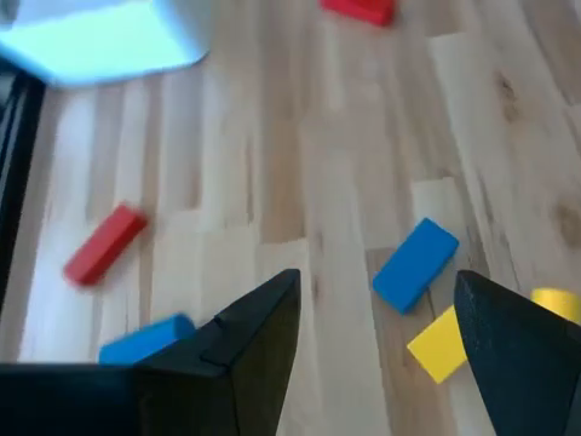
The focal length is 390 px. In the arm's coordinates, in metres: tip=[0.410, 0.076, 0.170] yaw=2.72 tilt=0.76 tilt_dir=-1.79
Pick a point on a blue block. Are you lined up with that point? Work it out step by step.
Blue block: at (414, 265)
Spot straight below the gripper: (411, 341)
Error right in the picture ≈ 0.005 m
Error up in the picture ≈ 0.048 m
Picture right, in the arm's axes = (cos(yaw), sin(yaw)) = (cos(2.72), sin(2.72)) = (-0.912, 0.409)
Picture up, in the arm's axes = (-sin(yaw), cos(yaw)) = (-0.409, -0.912)
Move = error right × picture right + error up × picture up = 0.005 × (-0.912, 0.409) + 0.048 × (-0.409, -0.912) = (-0.024, -0.042) m
New position = tip + move = (0.410, 0.076) + (-0.024, -0.042) = (0.386, 0.034) m
Length of the move = √((-0.024)² + (-0.042)²) = 0.048 m
Lined up (within 0.02 m)? 0.048 ≥ 0.02, so no
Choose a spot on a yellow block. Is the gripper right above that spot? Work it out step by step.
Yellow block: at (436, 346)
Spot straight below the gripper: (411, 341)
Error right in the picture ≈ 0.015 m
Error up in the picture ≈ -0.003 m
Picture right, in the arm's axes = (cos(yaw), sin(yaw)) = (cos(2.72), sin(2.72)) = (-0.912, 0.409)
Picture up, in the arm's axes = (-sin(yaw), cos(yaw)) = (-0.409, -0.912)
Move = error right × picture right + error up × picture up = 0.015 × (-0.912, 0.409) + (-0.003) × (-0.409, -0.912) = (-0.012, 0.009) m
New position = tip + move = (0.410, 0.076) + (-0.012, 0.009) = (0.398, 0.085) m
Length of the move = √((-0.012)² + 0.009²) = 0.015 m
Lined up (within 0.02 m)? 0.015 < 0.02, so yes
